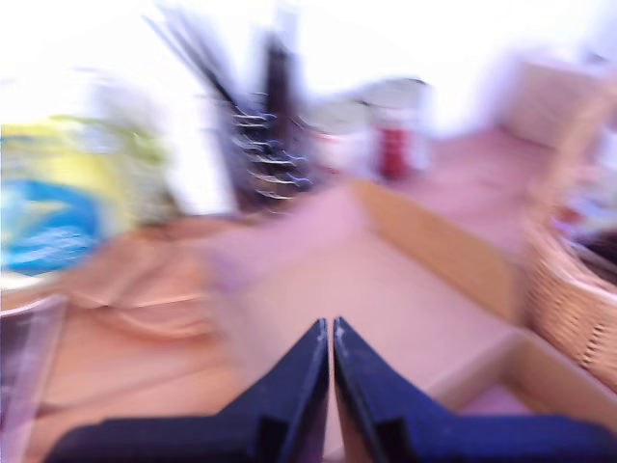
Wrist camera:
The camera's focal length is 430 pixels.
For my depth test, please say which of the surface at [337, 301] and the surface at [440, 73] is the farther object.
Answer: The surface at [440, 73].
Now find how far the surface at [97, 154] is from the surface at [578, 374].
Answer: 498 millimetres.
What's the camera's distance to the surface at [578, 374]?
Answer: 328 millimetres.
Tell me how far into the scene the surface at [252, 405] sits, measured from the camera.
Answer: 82 millimetres.
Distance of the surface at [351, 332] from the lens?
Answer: 118 millimetres.
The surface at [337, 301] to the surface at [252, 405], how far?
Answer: 320 millimetres.
